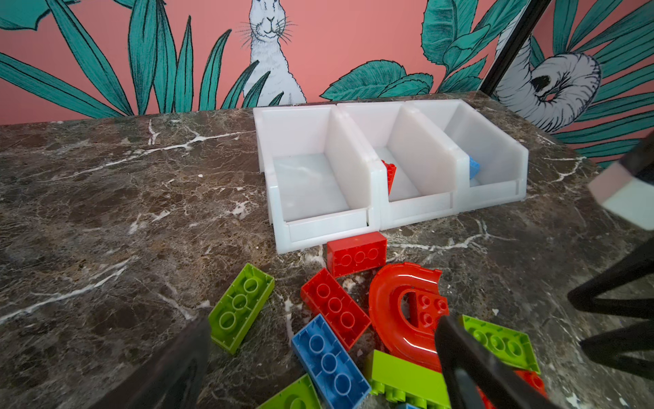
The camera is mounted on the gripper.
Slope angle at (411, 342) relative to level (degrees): 7
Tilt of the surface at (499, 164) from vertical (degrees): 2
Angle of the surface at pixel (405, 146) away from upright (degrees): 1
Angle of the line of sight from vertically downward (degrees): 42
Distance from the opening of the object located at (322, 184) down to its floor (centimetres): 8
